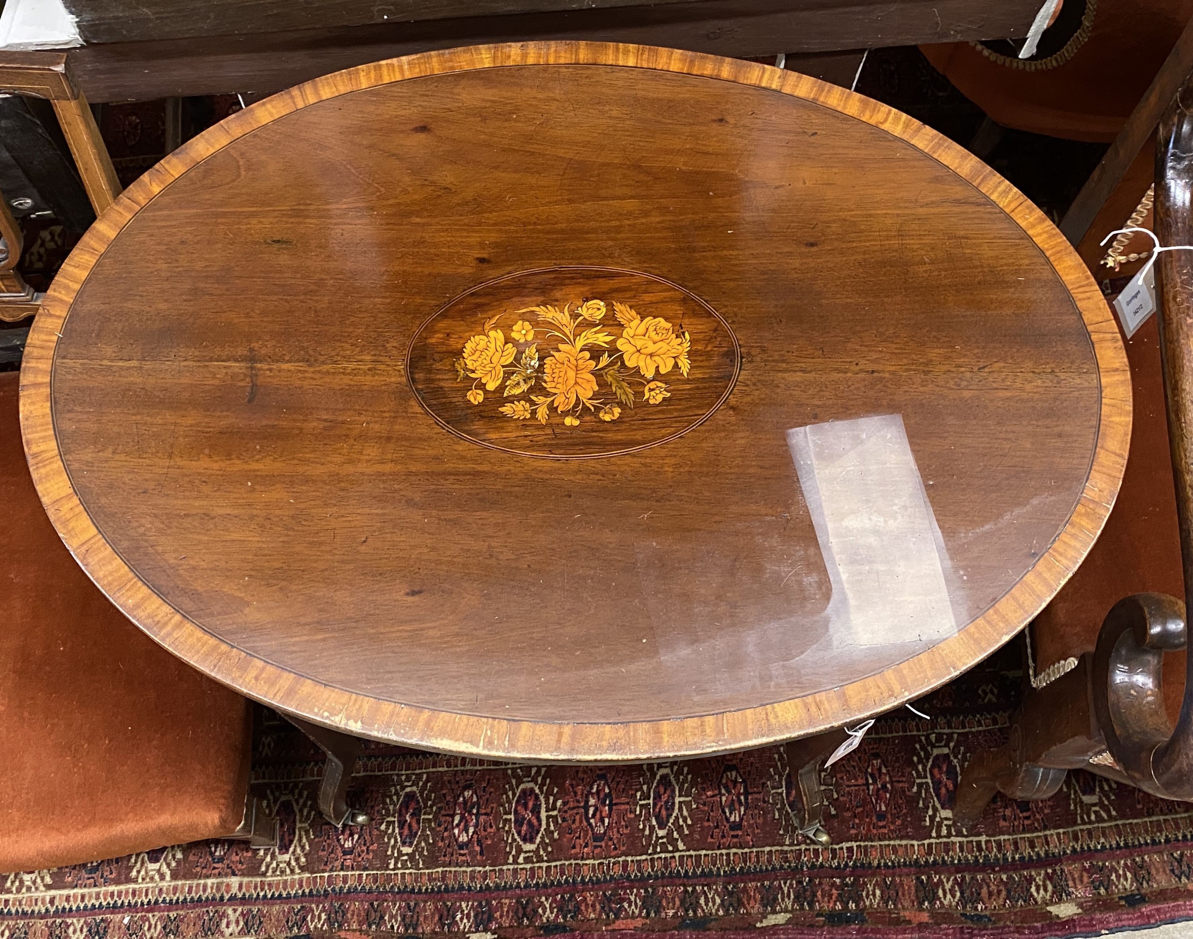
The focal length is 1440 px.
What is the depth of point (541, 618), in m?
1.050
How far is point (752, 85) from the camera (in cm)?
134.7
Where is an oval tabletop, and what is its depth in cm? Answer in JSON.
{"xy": [573, 402], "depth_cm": 116.9}
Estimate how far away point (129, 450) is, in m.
1.119
